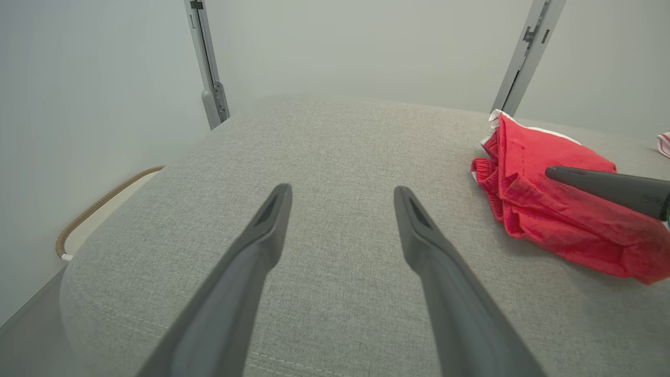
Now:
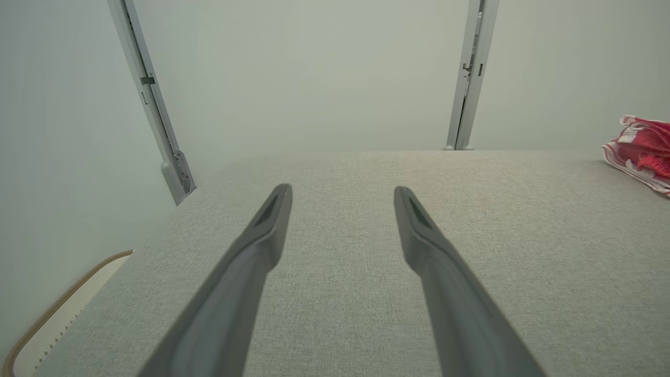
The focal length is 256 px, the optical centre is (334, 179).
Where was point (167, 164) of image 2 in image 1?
[207, 92]
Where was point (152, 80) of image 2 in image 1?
[200, 5]
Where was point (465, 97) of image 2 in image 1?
[522, 63]
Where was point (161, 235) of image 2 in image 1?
[204, 145]
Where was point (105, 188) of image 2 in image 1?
[150, 105]
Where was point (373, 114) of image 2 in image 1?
[418, 71]
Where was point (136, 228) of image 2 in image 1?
[174, 148]
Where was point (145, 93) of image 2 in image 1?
[193, 17]
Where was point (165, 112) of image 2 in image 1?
[209, 40]
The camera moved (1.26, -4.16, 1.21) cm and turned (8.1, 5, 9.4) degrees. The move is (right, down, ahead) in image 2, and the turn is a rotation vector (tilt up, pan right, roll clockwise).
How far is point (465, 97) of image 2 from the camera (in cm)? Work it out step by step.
Match in image 1: (522, 63)
Lens distortion: small
Corrected for the turn = (522, 63) rotated by (-8.1, -5, -9.4) degrees = (465, 85)
Shift in y = 85 - 97 = -12 px
Pixels from centre = 85 - 179 = -94 px
Depth = (focal length · move down - pixels from centre · move ahead) / shift = (256 · (-4.16) - (-94) · 1.21) / (-12) = (-1064.96 - (-113.74)) / (-12) = -951.22 / (-12) = 79.3 cm
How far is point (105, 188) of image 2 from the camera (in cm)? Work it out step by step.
Match in image 1: (150, 105)
Lens distortion: too large to triangulate
Estimated depth ≈ 60.0 cm
